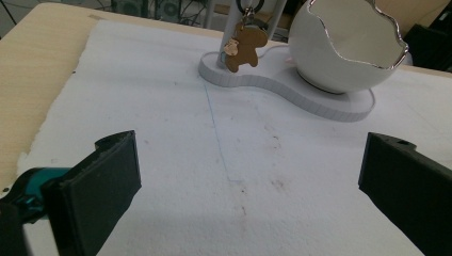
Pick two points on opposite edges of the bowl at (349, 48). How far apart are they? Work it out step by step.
Physical span ≈ 13.6 cm
Opposite edges: (289, 46), (407, 46)
Apparent span = 407 - 289 = 118 px
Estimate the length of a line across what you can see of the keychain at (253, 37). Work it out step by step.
Physical span ≈ 3.5 cm
Opposite edges: (234, 32), (267, 41)
Apparent span = √((267 - 234)² + (41 - 32)²) = 34 px
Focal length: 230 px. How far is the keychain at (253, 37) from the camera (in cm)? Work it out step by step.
Depth = focal length · physical span / apparent span = 230 · 3.5 / 34 = 23.7 cm
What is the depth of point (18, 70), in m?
0.24
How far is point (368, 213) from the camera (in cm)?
19.3
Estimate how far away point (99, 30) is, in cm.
29.7
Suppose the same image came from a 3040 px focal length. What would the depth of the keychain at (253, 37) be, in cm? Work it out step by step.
Depth = focal length · physical span / apparent span = 3040 · 3.5 / 34 = 312.9 cm
